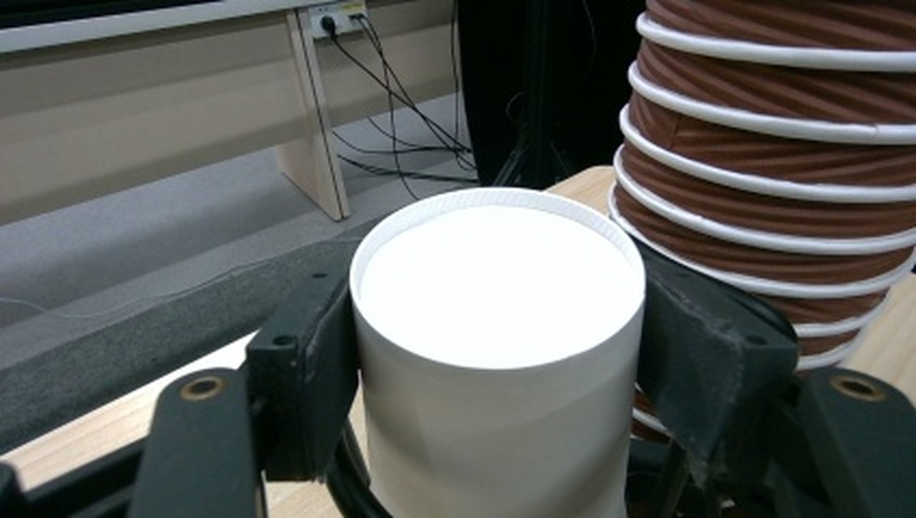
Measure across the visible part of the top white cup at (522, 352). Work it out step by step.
True size ≈ 4.9 cm
Edge pixels: (359, 352), (636, 352)
Apparent size = 636 − 359 = 277 px
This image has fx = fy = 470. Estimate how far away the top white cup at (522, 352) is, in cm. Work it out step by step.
Distance = focal length × true size ÷ apparent size = 470 × 4.9 ÷ 277 = 8.3 cm
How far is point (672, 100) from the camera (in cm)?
11.6
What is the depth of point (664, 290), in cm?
8.6
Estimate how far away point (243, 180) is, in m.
1.932
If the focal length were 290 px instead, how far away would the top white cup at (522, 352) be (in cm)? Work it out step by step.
Distance = focal length × true size ÷ apparent size = 290 × 4.9 ÷ 277 = 5.1 cm
